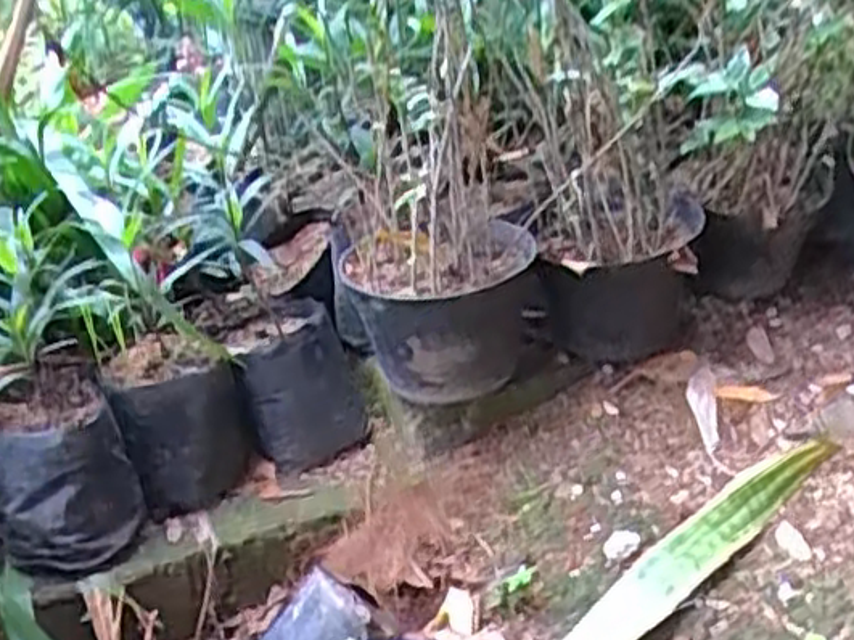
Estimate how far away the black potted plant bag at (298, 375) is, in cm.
104.6
